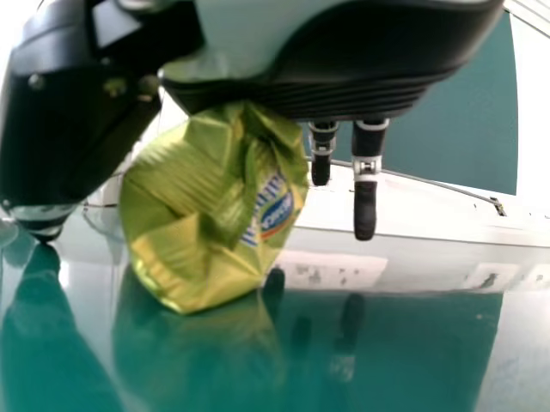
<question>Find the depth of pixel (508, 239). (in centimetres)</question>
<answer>It's about 50.7 centimetres away.</answer>
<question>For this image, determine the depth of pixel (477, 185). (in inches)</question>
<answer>Looks like 24.2 inches.</answer>
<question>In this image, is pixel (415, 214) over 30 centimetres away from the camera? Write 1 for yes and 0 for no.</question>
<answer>1</answer>
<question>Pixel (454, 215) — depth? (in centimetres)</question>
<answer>Depth: 50.0 centimetres.</answer>
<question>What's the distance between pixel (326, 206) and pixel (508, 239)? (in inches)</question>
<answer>About 13.7 inches, straight-line.</answer>
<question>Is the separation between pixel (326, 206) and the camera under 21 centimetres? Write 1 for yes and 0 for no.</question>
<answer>0</answer>
